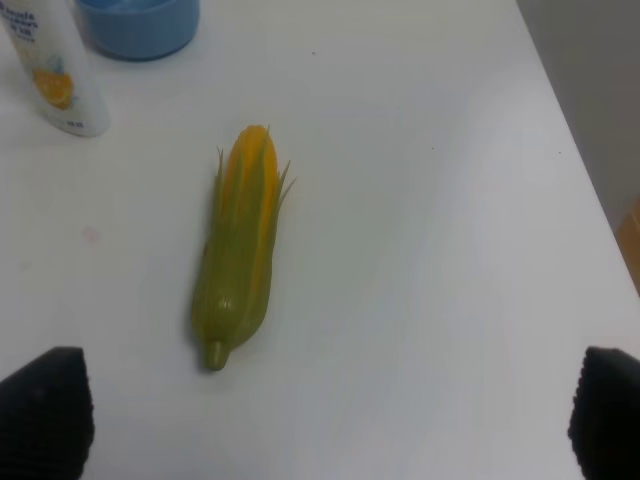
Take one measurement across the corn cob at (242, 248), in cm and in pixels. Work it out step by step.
True size ≈ 4.6 cm
Edge pixels: (204, 242), (272, 254)
Apparent size = √((272 - 204)² + (254 - 242)²) = 69 px
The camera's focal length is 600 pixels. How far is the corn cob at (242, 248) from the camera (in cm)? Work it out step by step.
Depth = focal length · true size / apparent size = 600 · 4.6 / 69 = 40.0 cm
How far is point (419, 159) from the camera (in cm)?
49.5
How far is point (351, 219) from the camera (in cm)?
45.5
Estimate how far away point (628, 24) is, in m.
0.74
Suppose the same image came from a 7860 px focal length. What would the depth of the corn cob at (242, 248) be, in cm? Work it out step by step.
Depth = focal length · true size / apparent size = 7860 · 4.6 / 69 = 524.0 cm
